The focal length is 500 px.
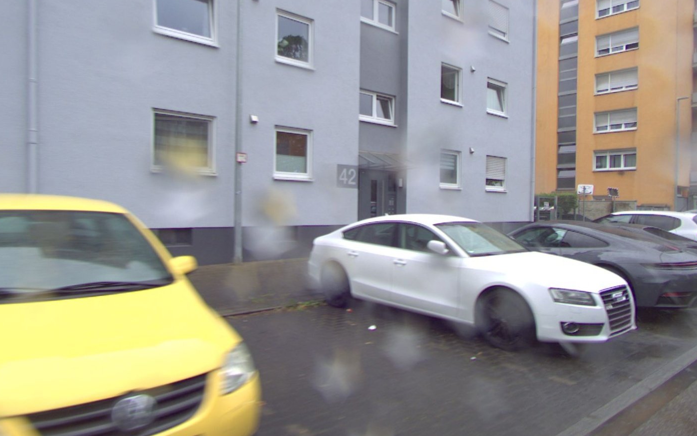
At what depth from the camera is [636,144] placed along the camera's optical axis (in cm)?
3635

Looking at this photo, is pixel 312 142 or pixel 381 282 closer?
pixel 381 282

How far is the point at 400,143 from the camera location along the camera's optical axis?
50.4ft

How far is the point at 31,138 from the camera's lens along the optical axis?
323 inches

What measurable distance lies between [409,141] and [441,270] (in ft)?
31.4

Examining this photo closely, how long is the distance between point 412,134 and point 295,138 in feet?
11.8

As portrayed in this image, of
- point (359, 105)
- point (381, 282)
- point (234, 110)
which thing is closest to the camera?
point (381, 282)

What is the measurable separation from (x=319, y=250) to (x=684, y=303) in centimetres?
500

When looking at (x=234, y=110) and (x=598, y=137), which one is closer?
(x=234, y=110)

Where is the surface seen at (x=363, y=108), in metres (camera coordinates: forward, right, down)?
(16.64, 0.46, -3.53)

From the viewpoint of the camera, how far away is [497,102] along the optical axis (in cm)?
1946

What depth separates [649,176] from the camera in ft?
118

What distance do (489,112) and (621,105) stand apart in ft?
79.4

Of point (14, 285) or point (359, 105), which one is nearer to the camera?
point (14, 285)

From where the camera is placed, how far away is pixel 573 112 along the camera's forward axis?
130 ft

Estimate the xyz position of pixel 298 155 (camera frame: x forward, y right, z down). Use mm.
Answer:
(14747, -1517, -1791)

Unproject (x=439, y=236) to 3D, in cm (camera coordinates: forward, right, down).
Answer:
(635, 114, 23)

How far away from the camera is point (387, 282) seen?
6.78 metres

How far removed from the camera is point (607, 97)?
37686mm

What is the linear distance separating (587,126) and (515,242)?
36054 millimetres

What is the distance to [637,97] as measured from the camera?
3622 cm

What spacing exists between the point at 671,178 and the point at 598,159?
196 inches

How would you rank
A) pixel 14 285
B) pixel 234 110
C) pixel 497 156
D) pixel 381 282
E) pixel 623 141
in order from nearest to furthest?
pixel 14 285
pixel 381 282
pixel 234 110
pixel 497 156
pixel 623 141
